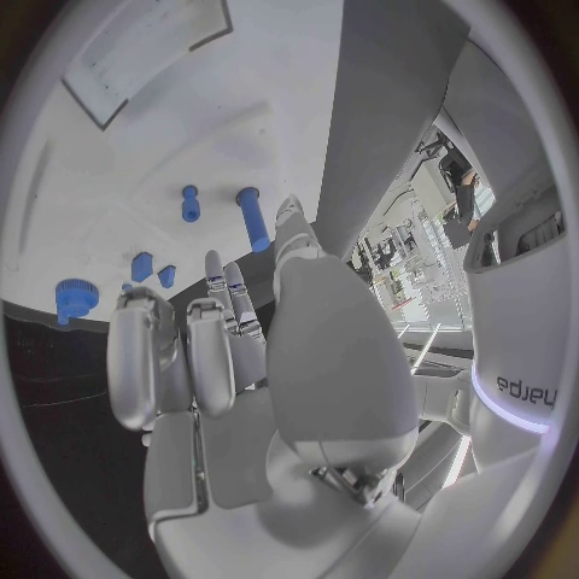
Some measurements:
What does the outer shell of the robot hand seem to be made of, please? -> It seems to be made of smooth grey plastic or metal.
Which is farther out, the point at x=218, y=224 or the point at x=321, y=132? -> the point at x=218, y=224
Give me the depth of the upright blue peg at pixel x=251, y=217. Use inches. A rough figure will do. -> 5 in
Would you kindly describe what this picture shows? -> A fisheye view shows a grey robotic hand beside a white surface with several small blue objects on it, with a cluttered room in the background.
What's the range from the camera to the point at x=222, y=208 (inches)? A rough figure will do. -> 5 in
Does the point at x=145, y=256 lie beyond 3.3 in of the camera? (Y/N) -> Y
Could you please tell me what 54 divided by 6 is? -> 54 divided by 6 is 9.
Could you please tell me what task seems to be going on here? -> Handling small blue parts
